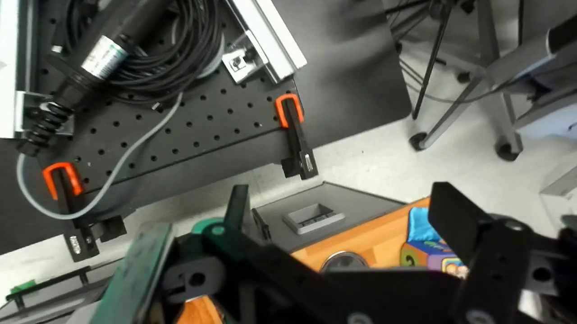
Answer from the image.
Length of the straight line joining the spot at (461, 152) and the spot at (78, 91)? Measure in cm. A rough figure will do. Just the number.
128
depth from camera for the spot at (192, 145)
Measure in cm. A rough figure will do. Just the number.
42
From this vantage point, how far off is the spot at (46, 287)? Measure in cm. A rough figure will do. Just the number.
93
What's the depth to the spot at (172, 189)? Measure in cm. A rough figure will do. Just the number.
42
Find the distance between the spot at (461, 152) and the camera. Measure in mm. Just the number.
1269
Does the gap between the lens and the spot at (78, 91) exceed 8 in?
Yes
